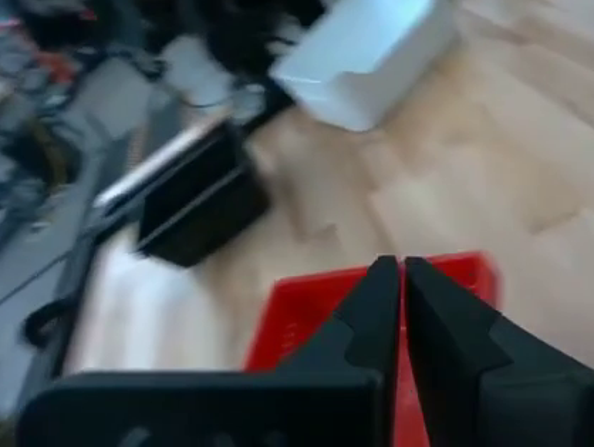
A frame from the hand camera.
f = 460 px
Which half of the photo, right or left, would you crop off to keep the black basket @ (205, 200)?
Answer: Right
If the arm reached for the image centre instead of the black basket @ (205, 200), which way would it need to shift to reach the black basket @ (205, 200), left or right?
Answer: Left
